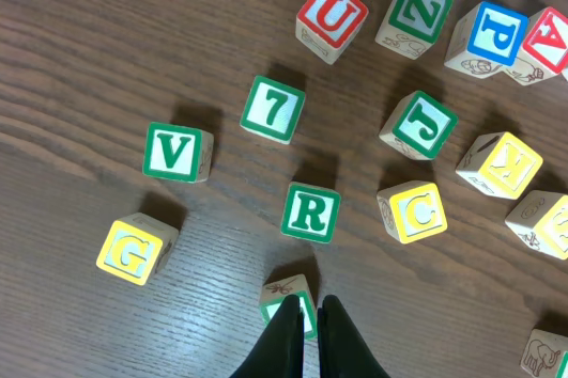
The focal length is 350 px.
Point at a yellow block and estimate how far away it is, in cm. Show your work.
Location: (415, 203)
Edges: (410, 190), (426, 237)
Size in pixels = √((426 - 410)² + (237 - 190)²) = 50 px
Actual size ≈ 2.9 cm
Depth = focal length · actual size / size in pixels = 350 · 2.9 / 50 = 20.3 cm
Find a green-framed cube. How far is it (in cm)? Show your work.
Location: (275, 103)
Edges: (263, 135), (282, 83)
Size in pixels = √((282 - 263)² + (135 - 83)²) = 55 px
Actual size ≈ 3.1 cm
Depth = focal length · actual size / size in pixels = 350 · 3.1 / 55 = 19.7 cm
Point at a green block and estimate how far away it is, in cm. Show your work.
Location: (178, 156)
Edges: (145, 148), (209, 158)
Size in pixels = √((209 - 145)² + (158 - 148)²) = 65 px
Actual size ≈ 3.5 cm
Depth = focal length · actual size / size in pixels = 350 · 3.5 / 65 = 18.8 cm
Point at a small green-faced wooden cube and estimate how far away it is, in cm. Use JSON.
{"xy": [291, 286], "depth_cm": 21.5}
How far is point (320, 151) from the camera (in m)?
0.226
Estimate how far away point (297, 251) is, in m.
0.231
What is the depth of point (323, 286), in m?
0.234
